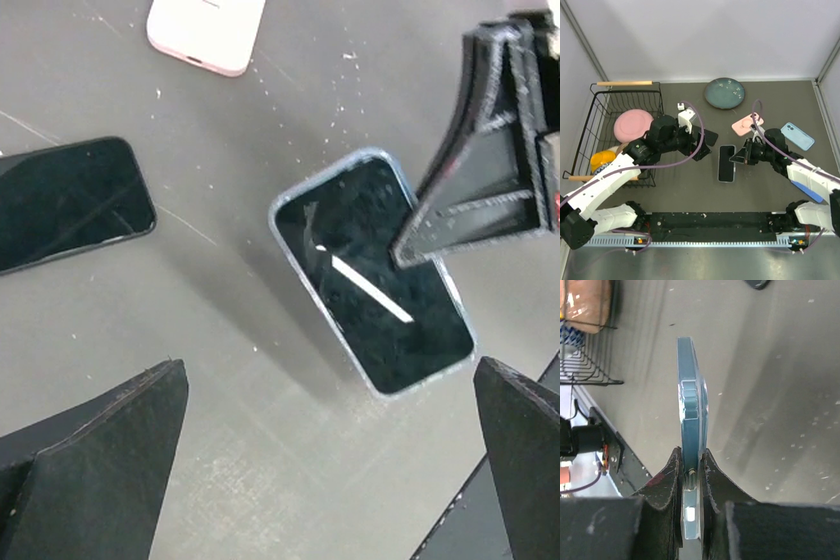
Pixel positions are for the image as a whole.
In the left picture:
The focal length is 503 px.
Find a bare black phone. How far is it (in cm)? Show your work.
Location: (24, 212)
Endpoints: (13, 154), (35, 264)
Size in pixels = sqrt((35 - 13)**2 + (264 - 154)**2) = 112 px
Actual size ~ 7.3 cm
Distance from the camera = focal length * actual size / size in pixels = 503 * 7.3 / 112 = 32.8 cm
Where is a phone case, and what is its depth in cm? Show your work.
Location: (458, 297)
Endpoints: (321, 174), (436, 379)
Size in pixels = sqrt((436 - 321)**2 + (379 - 174)**2) = 235 px
Actual size ~ 14.2 cm
Distance from the camera = focal length * actual size / size in pixels = 503 * 14.2 / 235 = 30.4 cm
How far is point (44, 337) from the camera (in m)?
0.314
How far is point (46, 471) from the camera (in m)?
0.078
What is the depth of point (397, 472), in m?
0.377
